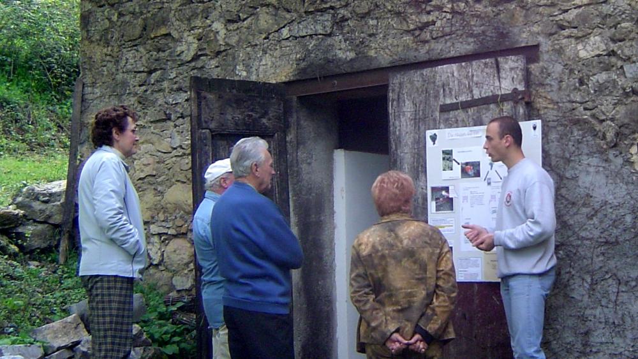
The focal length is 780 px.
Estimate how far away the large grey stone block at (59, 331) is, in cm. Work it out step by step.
Edges: (35, 340), (82, 322)
Physical size ≈ 34.0 cm
Size in pixels = √((82 - 35)² + (340 - 322)²) = 50 px
Distance = focal length · physical size / size in pixels = 780 · 34.0 / 50 = 530.4 cm
